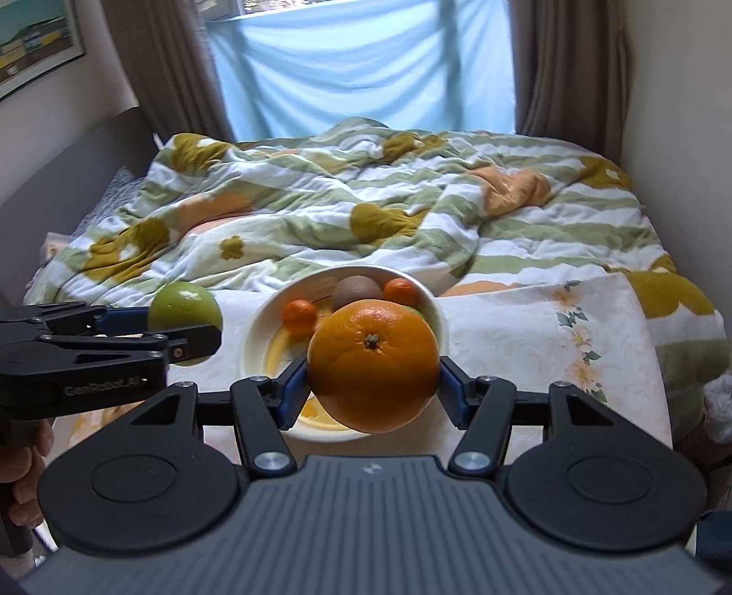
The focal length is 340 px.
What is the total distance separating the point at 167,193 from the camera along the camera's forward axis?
98.1 centimetres

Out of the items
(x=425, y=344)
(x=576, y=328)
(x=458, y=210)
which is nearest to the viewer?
(x=425, y=344)

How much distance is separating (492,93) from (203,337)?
1448 mm

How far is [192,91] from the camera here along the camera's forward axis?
1.19 metres

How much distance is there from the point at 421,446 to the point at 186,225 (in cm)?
90.5

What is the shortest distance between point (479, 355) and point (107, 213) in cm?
132.1

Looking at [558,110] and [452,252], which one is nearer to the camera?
[452,252]

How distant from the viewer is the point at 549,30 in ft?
2.63

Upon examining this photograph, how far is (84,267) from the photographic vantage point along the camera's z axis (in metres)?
0.75

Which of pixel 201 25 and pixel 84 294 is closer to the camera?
pixel 84 294

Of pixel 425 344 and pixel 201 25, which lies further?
pixel 201 25

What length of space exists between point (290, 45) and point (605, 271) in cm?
142.2

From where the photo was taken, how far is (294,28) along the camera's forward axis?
112.2cm

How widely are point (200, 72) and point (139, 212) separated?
0.68 meters

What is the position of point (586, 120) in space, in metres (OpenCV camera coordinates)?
(0.831, -0.620, 1.007)

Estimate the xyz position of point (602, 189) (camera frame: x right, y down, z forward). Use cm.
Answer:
(63.1, -25.1, 74.8)

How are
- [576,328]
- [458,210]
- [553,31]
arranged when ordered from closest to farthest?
[576,328] < [458,210] < [553,31]

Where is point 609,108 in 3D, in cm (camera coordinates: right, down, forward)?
(87.0, -63.0, 89.1)

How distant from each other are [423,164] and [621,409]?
2.838 ft

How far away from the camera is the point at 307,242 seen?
2.506ft

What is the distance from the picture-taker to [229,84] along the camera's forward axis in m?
1.30

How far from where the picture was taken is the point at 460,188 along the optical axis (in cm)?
74.9

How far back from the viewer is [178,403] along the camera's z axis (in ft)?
0.26
